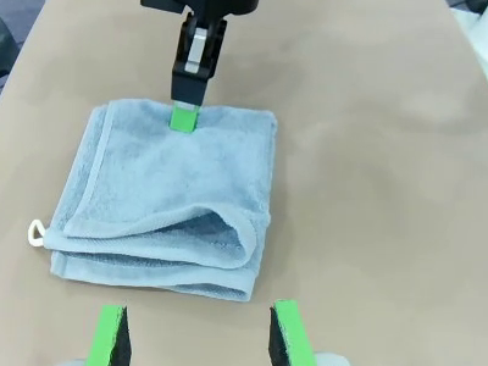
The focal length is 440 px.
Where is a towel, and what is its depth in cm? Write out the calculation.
Location: (164, 206)
Edge pixels: (67, 183), (269, 208)
Apparent size = sqrt((269 - 67)**2 + (208 - 183)**2) = 204 px
True size ~ 18.3 cm
Depth = focal length * true size / apparent size = 440 * 18.3 / 204 = 39.5 cm
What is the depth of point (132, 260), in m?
0.353
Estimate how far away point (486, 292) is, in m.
0.334
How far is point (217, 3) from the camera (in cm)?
28.4
